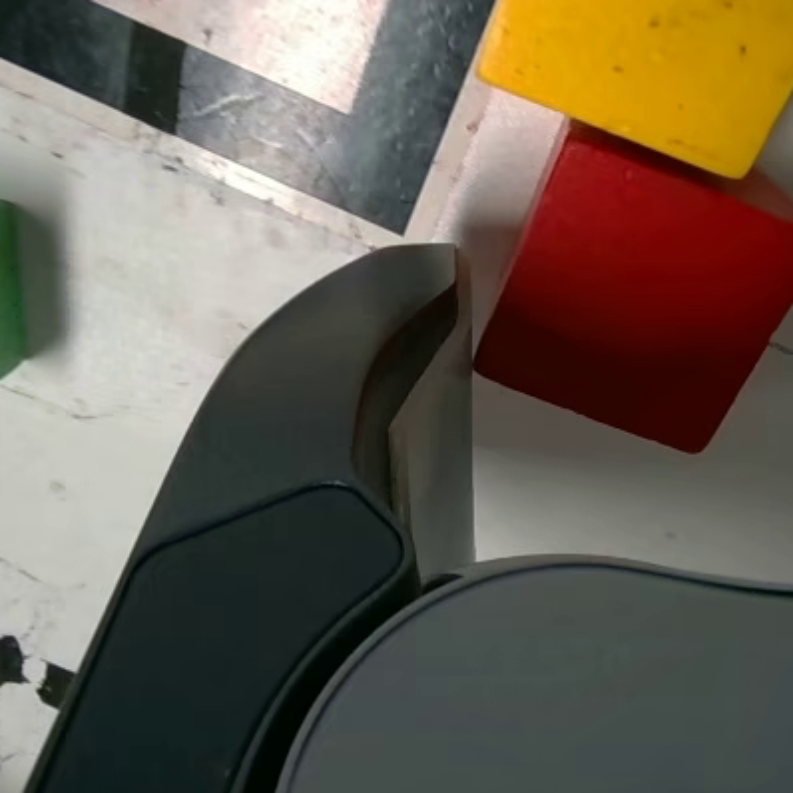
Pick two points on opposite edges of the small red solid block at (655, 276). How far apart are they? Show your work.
Physical size: about 3.8 cm
Endpoints: (592, 416), (701, 175)
Size in pixels = sqrt((701 - 592)^2 + (416 - 175)^2) = 265 px
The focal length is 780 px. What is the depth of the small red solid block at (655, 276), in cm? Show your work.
Depth = focal length * physical size / size in pixels = 780 * 3.8 / 265 = 11.2 cm
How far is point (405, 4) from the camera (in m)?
0.138
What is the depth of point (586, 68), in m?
0.103
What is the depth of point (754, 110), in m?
0.102
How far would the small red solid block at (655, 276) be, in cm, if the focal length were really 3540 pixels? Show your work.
Depth = focal length * physical size / size in pixels = 3540 * 3.8 / 265 = 50.8 cm
